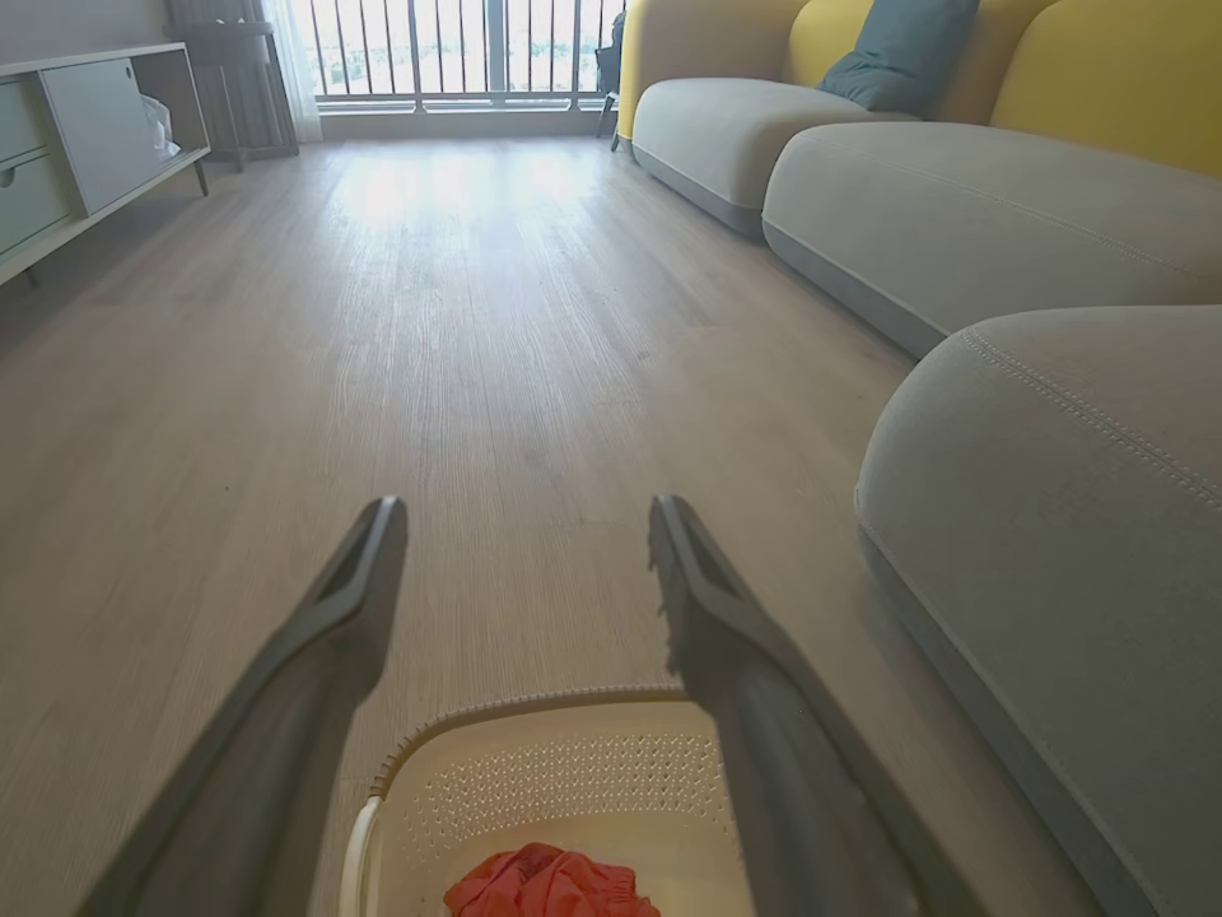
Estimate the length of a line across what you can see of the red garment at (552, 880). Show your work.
True span ≈ 12.8 cm
Edge pixels: (462, 880), (634, 880)
Apparent span = 634 - 462 = 172 px
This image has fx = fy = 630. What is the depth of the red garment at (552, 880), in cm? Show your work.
Distance = focal length * true span / apparent span = 630 * 12.8 / 172 = 46.9 cm
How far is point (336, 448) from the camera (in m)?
0.973
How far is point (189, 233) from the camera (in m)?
1.872
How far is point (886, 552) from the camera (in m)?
0.632
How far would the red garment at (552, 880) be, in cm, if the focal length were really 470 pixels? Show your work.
Distance = focal length * true span / apparent span = 470 * 12.8 / 172 = 35.0 cm
